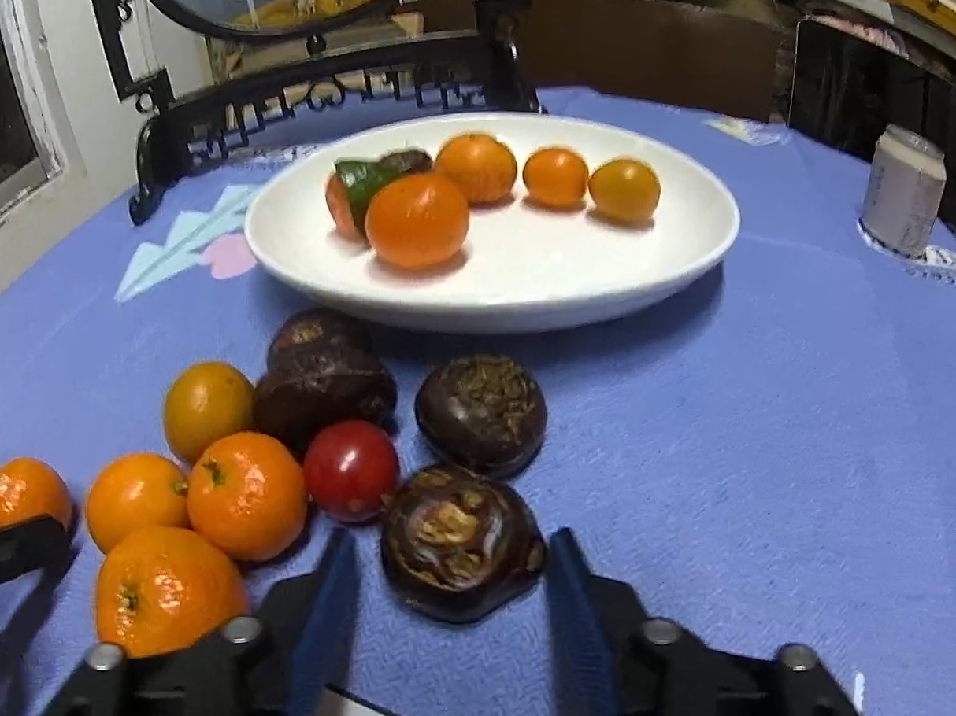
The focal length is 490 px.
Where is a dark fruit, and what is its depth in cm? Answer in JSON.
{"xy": [460, 541], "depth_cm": 11.4}
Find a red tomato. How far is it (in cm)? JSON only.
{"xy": [351, 459], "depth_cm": 13.0}
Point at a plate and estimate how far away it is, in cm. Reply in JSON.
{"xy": [535, 268], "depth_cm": 21.1}
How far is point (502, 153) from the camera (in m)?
0.235
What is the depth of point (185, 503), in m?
0.126
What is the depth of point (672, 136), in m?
0.363
